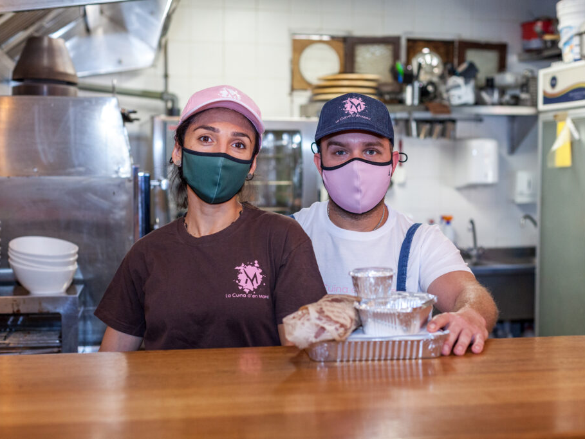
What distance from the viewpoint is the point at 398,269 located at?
176 centimetres

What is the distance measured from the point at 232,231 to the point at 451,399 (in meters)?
0.78

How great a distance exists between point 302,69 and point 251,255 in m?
3.49

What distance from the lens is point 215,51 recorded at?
468cm

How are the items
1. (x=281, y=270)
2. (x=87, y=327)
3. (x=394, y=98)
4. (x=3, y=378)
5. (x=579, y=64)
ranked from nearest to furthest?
1. (x=3, y=378)
2. (x=281, y=270)
3. (x=87, y=327)
4. (x=579, y=64)
5. (x=394, y=98)

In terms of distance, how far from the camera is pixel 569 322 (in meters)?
4.03

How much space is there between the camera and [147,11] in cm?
348

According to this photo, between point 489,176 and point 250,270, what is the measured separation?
3682 mm

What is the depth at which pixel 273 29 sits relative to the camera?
4.75 metres

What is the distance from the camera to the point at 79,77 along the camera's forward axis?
4.42m

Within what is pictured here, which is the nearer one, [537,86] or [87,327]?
[87,327]

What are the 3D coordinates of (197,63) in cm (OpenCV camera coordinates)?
(-70, -115, 465)

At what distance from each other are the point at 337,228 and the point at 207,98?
0.55 metres

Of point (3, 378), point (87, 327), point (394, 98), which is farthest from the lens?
point (394, 98)

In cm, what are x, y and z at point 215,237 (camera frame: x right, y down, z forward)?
(-19, 5, 156)

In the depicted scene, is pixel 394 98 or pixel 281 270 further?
pixel 394 98

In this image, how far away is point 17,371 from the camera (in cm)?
109

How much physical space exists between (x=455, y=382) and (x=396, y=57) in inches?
165

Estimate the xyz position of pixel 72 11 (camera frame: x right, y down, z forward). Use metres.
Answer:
(-1.22, -1.15, 3.49)

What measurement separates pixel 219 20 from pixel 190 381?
4057mm

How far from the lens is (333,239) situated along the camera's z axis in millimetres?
1820

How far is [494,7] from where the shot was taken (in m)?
5.09

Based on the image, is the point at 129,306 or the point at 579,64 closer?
the point at 129,306
